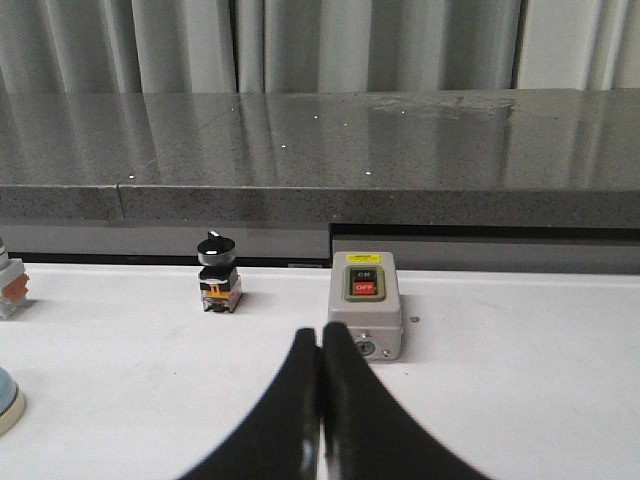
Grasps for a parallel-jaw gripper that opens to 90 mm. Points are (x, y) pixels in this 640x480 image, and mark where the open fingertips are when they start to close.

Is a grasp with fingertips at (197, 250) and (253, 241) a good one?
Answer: No

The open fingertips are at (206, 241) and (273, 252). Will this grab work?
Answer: No

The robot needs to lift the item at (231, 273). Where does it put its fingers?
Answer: [[187, 266], [248, 258]]

